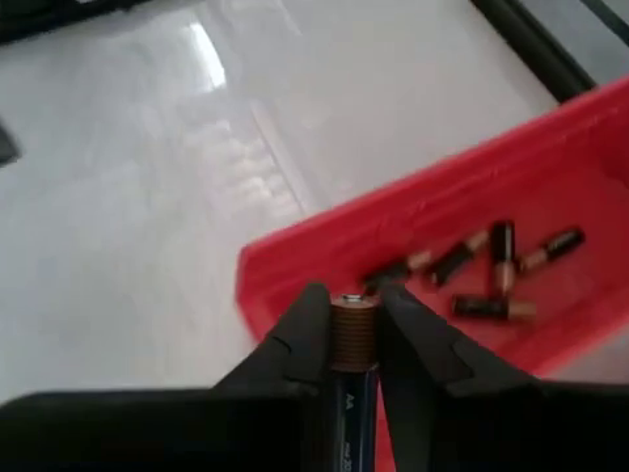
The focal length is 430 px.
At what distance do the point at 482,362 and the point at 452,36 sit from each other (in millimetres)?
376

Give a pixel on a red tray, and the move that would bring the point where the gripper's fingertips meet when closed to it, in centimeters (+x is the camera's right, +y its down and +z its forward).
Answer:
(324, 256), offset (-0.4, -0.7, 11.1)

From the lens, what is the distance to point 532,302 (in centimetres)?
26.3

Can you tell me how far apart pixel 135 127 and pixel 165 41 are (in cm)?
9.6

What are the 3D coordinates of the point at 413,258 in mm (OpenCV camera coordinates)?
(63, 15, 272)

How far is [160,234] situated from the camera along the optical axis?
0.298 meters

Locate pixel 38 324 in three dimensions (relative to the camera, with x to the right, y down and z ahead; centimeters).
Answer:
(-18.0, 5.8, 27.2)

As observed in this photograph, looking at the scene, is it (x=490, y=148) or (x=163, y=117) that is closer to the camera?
(x=490, y=148)

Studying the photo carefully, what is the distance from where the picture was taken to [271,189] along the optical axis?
31.2 cm

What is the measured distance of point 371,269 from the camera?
0.272 meters

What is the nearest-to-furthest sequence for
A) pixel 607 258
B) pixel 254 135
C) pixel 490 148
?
1. pixel 490 148
2. pixel 607 258
3. pixel 254 135

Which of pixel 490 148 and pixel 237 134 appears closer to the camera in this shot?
pixel 490 148

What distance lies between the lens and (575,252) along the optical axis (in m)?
0.286

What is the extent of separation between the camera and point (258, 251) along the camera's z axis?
0.606 ft

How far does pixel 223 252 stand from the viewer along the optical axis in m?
0.292

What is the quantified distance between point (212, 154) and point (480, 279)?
0.697 ft

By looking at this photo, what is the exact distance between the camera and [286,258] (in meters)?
0.204

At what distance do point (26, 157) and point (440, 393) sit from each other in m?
0.366
